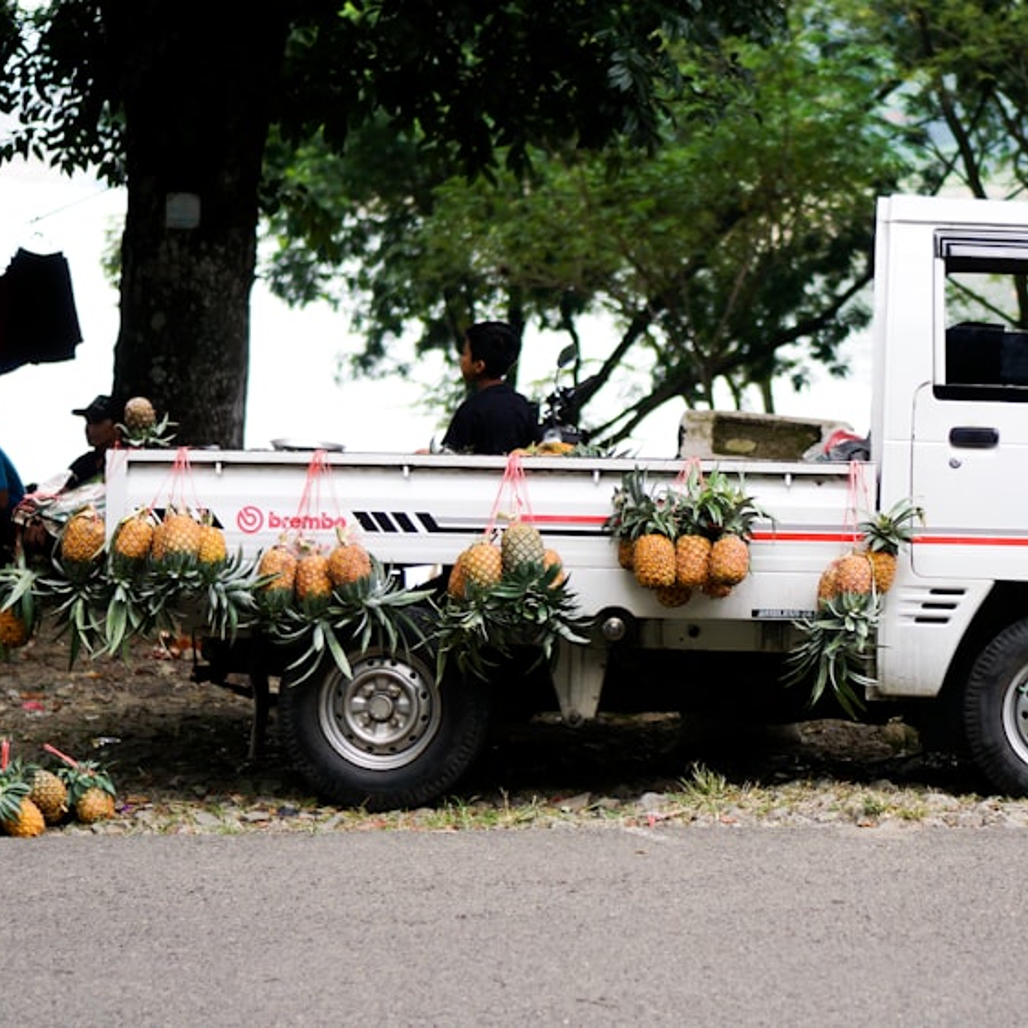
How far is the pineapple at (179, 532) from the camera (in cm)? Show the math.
Opposite edges: (153, 535), (201, 535)
Real size: about 18.0 cm
Size in pixels = 201 - 153 = 48 px
Focal length: about 1980 px
Depth = focal length * real size / size in pixels = 1980 * 18.0 / 48 = 742.5 cm
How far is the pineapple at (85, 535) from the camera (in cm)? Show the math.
Opposite edges: (88, 507), (88, 563)
Real size: about 21.4 cm
Size in pixels = 563 - 507 = 56 px
Depth = focal length * real size / size in pixels = 1980 * 21.4 / 56 = 756.6 cm
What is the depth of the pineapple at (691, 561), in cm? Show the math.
Opposite edges: (694, 534), (691, 589)
Real size: about 21.1 cm
Size in pixels = sqrt((694 - 691)^2 + (589 - 534)^2) = 55 px
Depth = focal length * real size / size in pixels = 1980 * 21.1 / 55 = 759.6 cm
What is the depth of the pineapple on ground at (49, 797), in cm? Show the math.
Opposite edges: (33, 770), (62, 821)
Real size: about 22.4 cm
Size in pixels = sqrt((62 - 33)^2 + (821 - 770)^2) = 59 px
Depth = focal length * real size / size in pixels = 1980 * 22.4 / 59 = 751.7 cm
